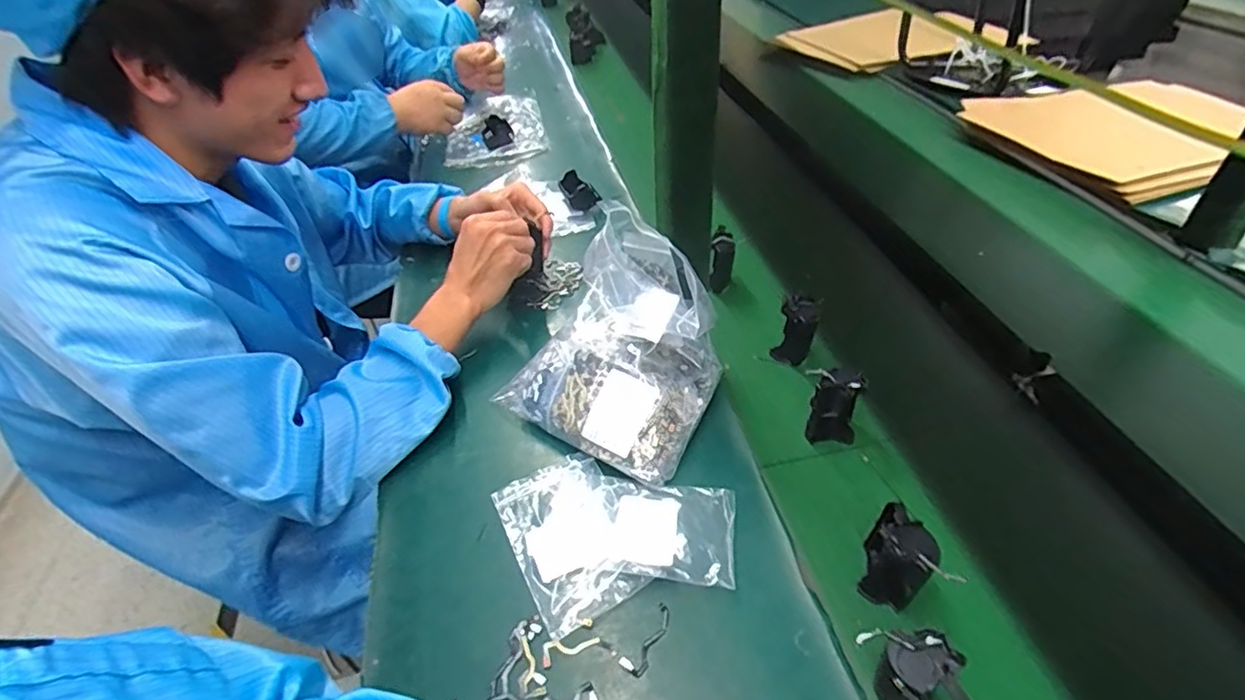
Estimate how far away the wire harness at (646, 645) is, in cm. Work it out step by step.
Endpoints: (670, 611), (624, 671)
Actual size: about 5.6 cm
Size in pixels = sqrt((670 - 624)^2 + (671 - 611)^2) = 76 px
Focal length: about 600 px
Distance from the camera = focal length * actual size / size in pixels = 600 * 5.6 / 76 = 44.2 cm
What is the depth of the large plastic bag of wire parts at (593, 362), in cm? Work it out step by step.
Endpoints: (678, 250), (569, 446)
Actual size: about 21.6 cm
Size in pixels = sqrt((678 - 569)^2 + (446 - 250)^2) = 224 px
Distance from the camera = focal length * actual size / size in pixels = 600 * 21.6 / 224 = 57.9 cm
